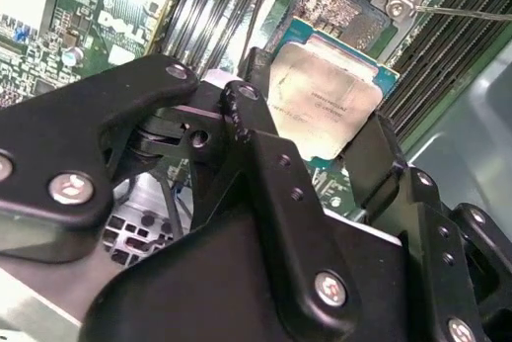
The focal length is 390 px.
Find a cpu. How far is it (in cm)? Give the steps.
Pixel: (321, 104)
Edge pixels: (271, 70), (364, 123)
Apparent span = sqrt((364 - 271)^2 + (123 - 70)^2) = 107 px
Physical span: about 4.3 cm
Distance = focal length * physical span / apparent span = 390 * 4.3 / 107 = 15.7 cm
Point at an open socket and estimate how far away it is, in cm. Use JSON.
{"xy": [335, 8], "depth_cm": 20.6}
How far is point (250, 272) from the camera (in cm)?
6.8
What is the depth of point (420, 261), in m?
0.084
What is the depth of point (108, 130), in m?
0.079
